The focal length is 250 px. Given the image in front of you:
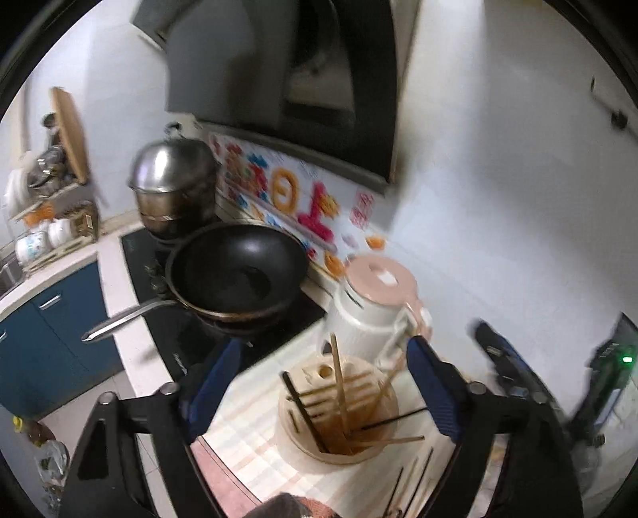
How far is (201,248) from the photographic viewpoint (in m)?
0.56

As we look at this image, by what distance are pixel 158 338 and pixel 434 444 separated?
2.166 ft

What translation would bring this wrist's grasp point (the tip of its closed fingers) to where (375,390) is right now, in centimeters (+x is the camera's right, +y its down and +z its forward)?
(6.8, 11.4, 14.2)

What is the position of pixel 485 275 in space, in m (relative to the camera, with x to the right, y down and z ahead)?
(0.305, 0.010, 0.377)

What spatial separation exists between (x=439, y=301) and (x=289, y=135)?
18.36 inches

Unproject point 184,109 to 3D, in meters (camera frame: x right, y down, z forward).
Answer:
(-0.342, -0.403, 0.442)

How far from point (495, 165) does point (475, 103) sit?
10.9cm

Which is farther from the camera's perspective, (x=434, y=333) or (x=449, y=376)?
(x=434, y=333)

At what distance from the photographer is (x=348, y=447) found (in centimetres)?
22.7

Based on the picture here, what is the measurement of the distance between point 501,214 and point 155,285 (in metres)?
0.77

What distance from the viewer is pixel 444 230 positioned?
40.5cm

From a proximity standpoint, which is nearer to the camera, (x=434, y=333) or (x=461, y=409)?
(x=461, y=409)

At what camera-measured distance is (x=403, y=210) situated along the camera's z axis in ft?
1.47

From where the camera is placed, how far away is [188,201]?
590 mm

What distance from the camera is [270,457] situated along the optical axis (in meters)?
0.34

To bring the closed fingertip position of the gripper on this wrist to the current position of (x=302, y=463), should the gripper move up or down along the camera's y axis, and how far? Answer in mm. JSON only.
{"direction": "down", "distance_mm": 224}

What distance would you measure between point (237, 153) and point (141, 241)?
46.7 cm

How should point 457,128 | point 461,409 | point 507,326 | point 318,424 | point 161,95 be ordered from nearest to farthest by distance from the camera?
point 461,409 → point 318,424 → point 457,128 → point 507,326 → point 161,95

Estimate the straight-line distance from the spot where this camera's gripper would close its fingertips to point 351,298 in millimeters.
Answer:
263

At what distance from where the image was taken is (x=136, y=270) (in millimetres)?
598

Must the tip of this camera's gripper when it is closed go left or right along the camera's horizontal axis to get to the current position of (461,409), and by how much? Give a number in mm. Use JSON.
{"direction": "right", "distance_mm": 52}

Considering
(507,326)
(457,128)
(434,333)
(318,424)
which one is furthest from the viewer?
(434,333)

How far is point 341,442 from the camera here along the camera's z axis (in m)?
0.23

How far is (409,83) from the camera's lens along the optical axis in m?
0.32

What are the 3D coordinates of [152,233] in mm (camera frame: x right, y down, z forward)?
(-536, -119, 638)

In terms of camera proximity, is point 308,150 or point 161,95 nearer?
point 308,150

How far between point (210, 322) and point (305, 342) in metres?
0.22
